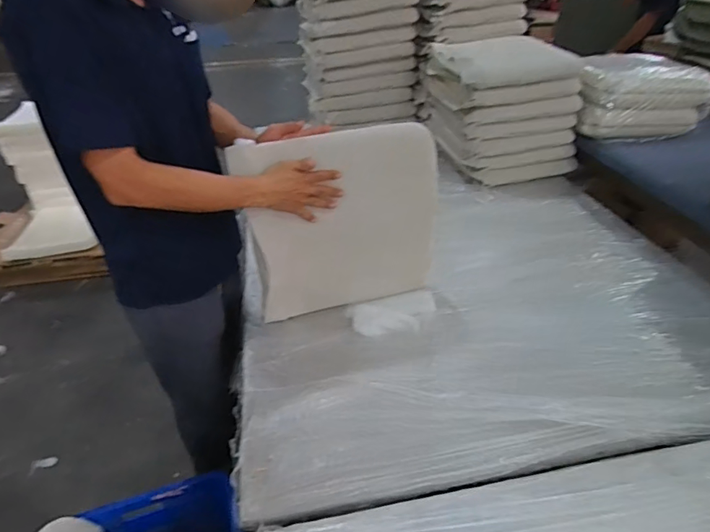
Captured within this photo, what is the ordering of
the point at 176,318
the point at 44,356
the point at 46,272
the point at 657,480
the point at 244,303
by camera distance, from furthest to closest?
1. the point at 46,272
2. the point at 44,356
3. the point at 244,303
4. the point at 176,318
5. the point at 657,480

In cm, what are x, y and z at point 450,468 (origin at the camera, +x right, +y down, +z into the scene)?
(16.5, 35.0, 80.4)

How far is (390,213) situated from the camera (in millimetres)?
1075

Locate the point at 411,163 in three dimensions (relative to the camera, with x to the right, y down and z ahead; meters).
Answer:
(0.127, -0.229, 1.040)

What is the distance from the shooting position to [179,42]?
0.893 m

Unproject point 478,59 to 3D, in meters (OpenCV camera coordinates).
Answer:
(0.407, -0.678, 1.521)

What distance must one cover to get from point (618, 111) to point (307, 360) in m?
1.328

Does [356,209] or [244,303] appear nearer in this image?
[356,209]

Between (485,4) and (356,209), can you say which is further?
(485,4)

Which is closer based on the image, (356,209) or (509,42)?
(356,209)

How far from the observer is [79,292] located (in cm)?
239.1

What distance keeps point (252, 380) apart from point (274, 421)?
0.456 feet

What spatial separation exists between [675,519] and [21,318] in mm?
2489

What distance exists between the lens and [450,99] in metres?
1.674

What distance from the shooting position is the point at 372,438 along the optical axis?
84.3 cm

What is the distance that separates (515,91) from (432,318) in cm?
89.3

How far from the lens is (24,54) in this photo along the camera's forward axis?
72.4 centimetres

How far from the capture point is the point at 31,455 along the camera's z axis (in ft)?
5.267

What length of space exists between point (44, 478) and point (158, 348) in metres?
0.934

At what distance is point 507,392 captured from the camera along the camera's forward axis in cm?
92.7

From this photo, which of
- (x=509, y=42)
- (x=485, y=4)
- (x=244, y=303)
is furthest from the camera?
(x=485, y=4)

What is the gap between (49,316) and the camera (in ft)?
7.163

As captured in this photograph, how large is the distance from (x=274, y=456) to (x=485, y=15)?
1743mm
